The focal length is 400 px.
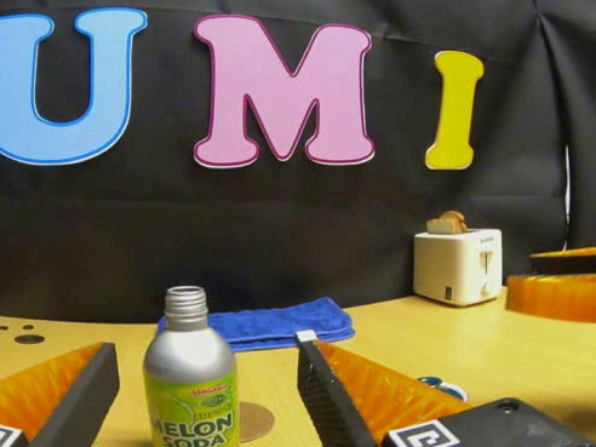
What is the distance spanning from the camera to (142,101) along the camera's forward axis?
22.67 inches

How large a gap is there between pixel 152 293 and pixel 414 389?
614 millimetres

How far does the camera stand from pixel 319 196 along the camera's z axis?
0.718 meters

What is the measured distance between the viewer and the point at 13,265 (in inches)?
21.57

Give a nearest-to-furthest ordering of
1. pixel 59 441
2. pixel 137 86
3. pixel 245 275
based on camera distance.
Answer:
pixel 59 441, pixel 137 86, pixel 245 275

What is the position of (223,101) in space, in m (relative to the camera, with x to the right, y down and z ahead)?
(-0.123, -0.237, 0.623)

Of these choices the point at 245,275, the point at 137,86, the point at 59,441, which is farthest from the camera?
the point at 245,275

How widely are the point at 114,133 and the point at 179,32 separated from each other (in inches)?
9.61

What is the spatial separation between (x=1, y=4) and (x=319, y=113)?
666 millimetres

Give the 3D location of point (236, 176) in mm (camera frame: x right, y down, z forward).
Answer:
(-104, -92, 654)

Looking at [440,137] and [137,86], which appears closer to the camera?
[137,86]

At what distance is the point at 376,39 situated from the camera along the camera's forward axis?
72.6 cm

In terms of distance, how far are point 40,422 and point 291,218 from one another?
636mm

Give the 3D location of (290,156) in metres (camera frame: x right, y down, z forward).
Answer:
(-0.013, -0.133, 0.680)

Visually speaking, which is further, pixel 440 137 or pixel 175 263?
pixel 440 137

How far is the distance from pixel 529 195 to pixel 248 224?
0.712 metres

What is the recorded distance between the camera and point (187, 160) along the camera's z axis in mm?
619

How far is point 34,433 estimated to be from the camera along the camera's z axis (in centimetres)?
7.1

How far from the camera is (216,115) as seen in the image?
2.041 ft

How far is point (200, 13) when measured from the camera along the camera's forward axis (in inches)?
23.28

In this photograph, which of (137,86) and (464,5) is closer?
(137,86)

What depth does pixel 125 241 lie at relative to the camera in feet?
2.004

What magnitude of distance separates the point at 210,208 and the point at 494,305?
0.594 meters
